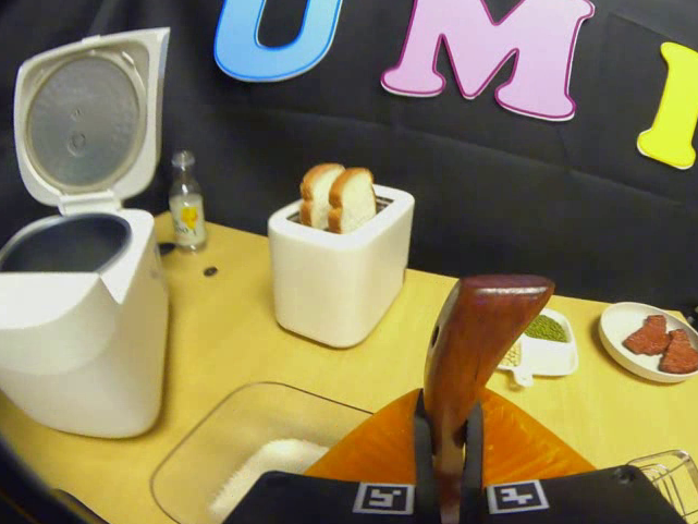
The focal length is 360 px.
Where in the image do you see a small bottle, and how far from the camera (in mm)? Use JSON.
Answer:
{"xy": [185, 210], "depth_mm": 567}

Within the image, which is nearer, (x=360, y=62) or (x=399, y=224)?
(x=399, y=224)

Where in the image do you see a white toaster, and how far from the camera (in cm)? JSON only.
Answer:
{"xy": [339, 270], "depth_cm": 36.2}

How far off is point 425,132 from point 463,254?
0.929 ft

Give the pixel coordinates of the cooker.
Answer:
[72, 346]

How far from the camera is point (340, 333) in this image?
1.326 feet

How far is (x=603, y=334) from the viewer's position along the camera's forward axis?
0.377 metres

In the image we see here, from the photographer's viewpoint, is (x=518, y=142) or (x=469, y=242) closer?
(x=518, y=142)

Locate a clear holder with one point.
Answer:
(671, 477)

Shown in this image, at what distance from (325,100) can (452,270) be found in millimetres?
464

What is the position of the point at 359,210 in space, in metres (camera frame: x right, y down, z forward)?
(0.012, -0.066, 0.397)

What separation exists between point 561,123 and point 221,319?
0.662 metres

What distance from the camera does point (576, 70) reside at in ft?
1.397

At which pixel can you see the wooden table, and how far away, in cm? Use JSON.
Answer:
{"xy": [235, 346], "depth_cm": 41.3}

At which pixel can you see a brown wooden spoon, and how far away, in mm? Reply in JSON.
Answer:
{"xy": [486, 325], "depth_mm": 88}

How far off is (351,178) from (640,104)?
572mm

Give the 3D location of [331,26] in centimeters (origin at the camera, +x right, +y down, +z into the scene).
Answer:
(-6.9, -49.3, 52.0)

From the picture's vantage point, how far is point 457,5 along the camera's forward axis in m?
0.433

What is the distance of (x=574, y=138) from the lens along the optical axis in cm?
49.2

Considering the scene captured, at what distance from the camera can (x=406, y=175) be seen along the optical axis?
0.624 meters

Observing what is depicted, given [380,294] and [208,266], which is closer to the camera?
[380,294]

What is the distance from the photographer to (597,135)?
1.552 feet

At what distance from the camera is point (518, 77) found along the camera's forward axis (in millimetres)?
470
